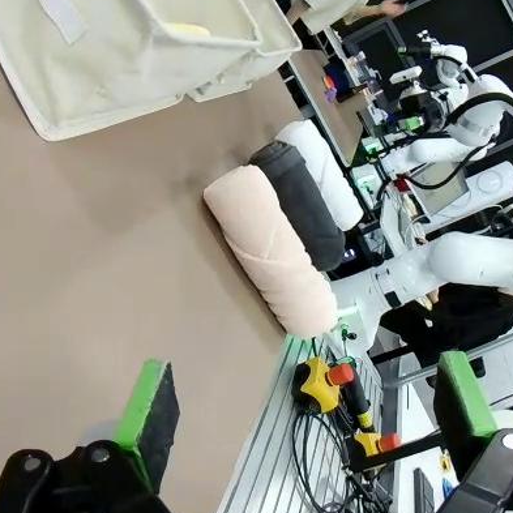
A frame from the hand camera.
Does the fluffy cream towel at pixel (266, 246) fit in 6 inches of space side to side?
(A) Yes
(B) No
A
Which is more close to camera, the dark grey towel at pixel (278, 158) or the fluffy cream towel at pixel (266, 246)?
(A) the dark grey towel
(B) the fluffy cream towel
B
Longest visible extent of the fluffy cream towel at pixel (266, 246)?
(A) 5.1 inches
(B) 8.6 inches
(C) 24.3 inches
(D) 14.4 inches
B
